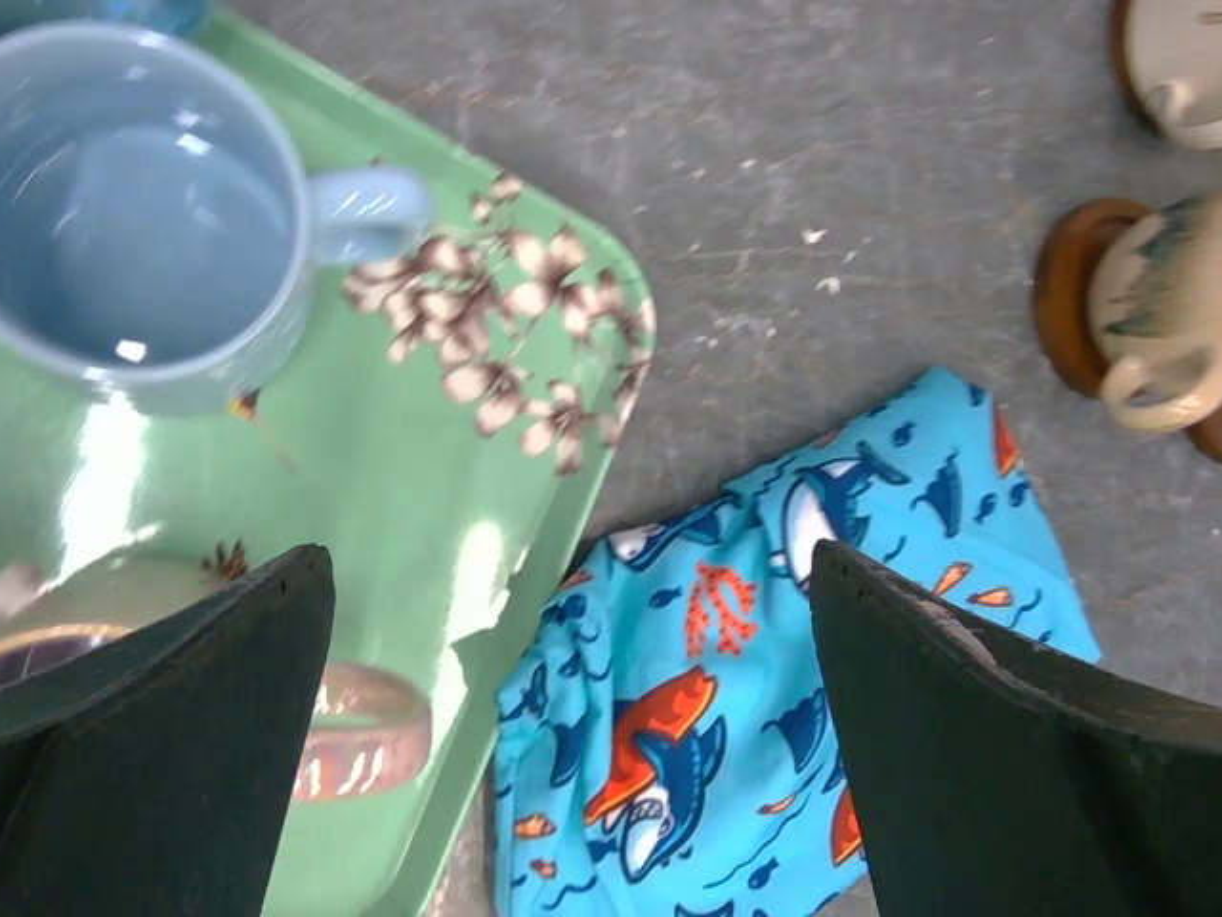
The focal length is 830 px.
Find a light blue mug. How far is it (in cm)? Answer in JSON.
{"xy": [119, 211], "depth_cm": 27.8}
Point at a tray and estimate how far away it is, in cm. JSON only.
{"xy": [386, 497], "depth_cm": 31.5}
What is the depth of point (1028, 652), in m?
0.093
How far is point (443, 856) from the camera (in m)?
0.311
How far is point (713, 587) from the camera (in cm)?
34.1
